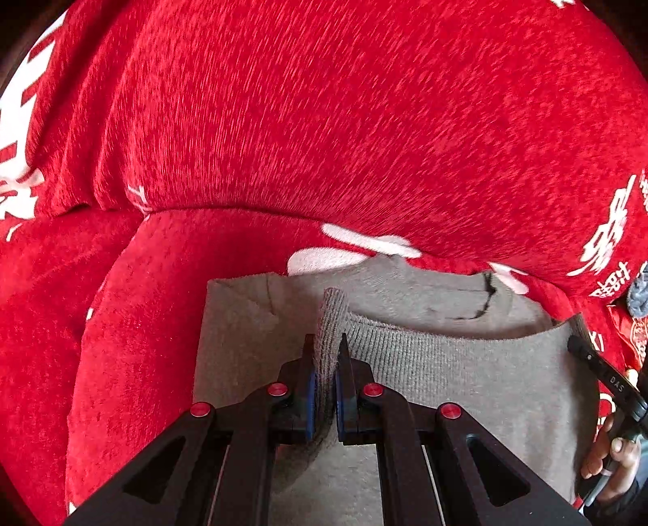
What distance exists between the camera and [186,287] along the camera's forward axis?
0.525 feet

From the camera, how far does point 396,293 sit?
184mm

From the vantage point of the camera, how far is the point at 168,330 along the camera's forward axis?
13.9 cm

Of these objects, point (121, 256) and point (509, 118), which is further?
point (121, 256)

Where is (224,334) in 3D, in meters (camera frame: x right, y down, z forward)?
(-0.056, 0.032, 0.127)

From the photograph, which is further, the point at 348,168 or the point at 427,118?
the point at 348,168

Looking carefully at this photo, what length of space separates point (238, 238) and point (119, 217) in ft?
0.488

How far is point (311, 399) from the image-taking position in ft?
0.246

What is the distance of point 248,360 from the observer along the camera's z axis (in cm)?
12.1

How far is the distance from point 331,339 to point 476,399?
0.424 feet

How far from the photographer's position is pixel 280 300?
15.4cm

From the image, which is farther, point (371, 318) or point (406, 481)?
point (371, 318)

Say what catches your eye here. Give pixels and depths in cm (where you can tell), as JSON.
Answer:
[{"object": "grey cloth", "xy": [638, 295]}, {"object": "backrest", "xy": [344, 121], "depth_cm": 12.1}, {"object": "sweater", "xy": [466, 384], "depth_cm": 14.6}, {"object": "red sofa seat", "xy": [134, 324], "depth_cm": 13.5}]

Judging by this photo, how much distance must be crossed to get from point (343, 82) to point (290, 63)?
1.19 inches

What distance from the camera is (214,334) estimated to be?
125 mm

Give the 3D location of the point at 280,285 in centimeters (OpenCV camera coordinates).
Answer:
(-3.0, 0.6, 16.1)

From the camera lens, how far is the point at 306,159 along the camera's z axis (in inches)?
5.62

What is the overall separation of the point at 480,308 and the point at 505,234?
0.246ft
